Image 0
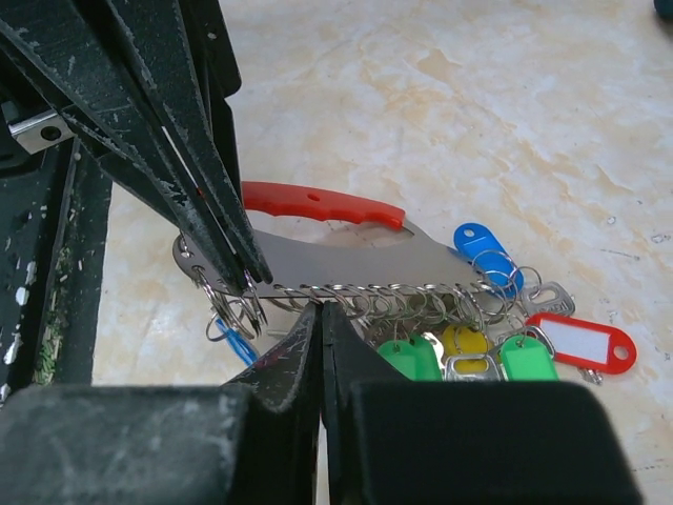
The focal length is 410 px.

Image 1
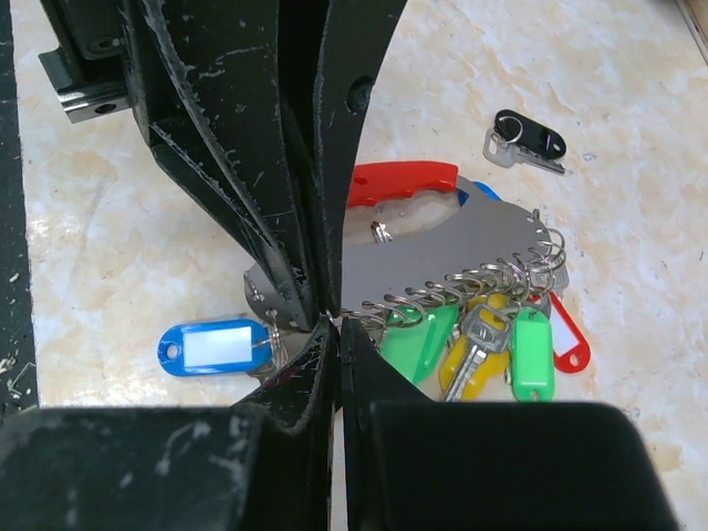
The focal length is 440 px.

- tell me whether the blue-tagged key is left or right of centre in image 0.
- right
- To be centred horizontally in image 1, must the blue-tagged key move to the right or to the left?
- right
